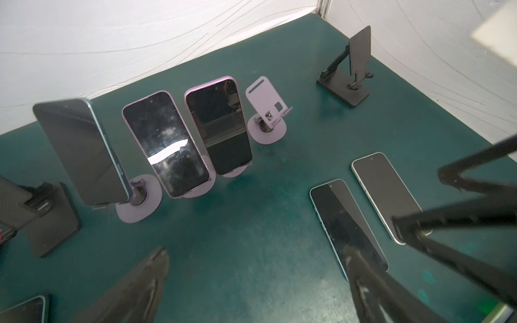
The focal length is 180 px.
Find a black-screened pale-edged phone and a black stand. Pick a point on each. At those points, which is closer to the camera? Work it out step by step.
Black-screened pale-edged phone: pixel (151, 116), depth ≈ 26.6 cm
Black stand: pixel (45, 204), depth ≈ 29.4 cm
Comparison: 26.6 < 29.4
Closer: black-screened pale-edged phone
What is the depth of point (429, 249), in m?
0.11
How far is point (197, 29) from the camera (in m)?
0.48
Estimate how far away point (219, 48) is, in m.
0.55
